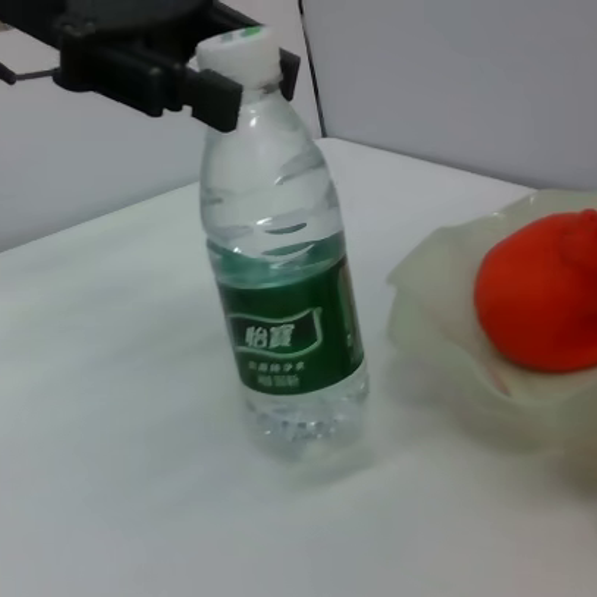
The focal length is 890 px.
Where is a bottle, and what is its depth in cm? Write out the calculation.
Location: (272, 220)
Edges: (210, 254), (343, 228)
Size in pixels = √((343 − 210)² + (254 − 228)²) = 136 px
True size ≈ 6.0 cm
Distance = focal length × true size ÷ size in pixels = 890 × 6.0 ÷ 136 = 39.3 cm
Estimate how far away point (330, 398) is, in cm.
43.1
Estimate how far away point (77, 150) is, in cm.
88.1
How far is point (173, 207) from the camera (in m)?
0.865
